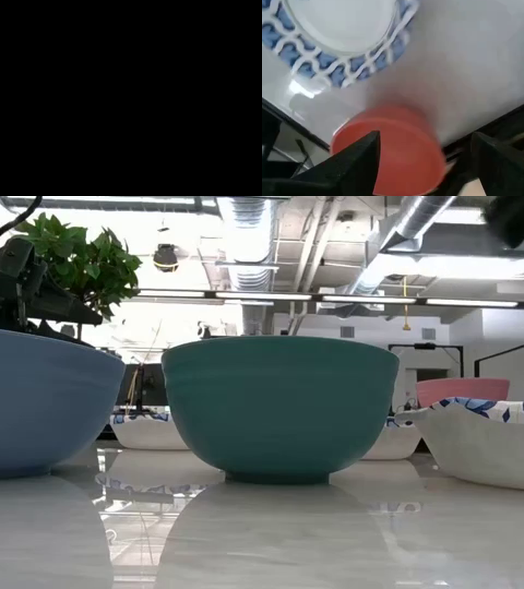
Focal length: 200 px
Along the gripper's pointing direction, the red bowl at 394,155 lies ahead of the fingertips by 22.8cm.
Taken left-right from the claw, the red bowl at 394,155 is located 3.6cm to the left.
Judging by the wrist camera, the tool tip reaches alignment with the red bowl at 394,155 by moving down.
